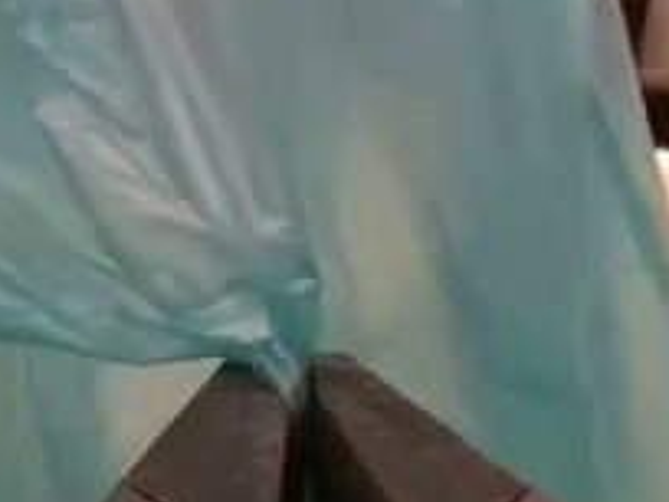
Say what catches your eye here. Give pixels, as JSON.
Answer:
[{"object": "teal-green bag", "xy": [267, 326]}]

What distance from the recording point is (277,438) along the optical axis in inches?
3.39

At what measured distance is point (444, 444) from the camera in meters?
0.085

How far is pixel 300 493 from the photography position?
103 millimetres

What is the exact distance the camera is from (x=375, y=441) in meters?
0.085
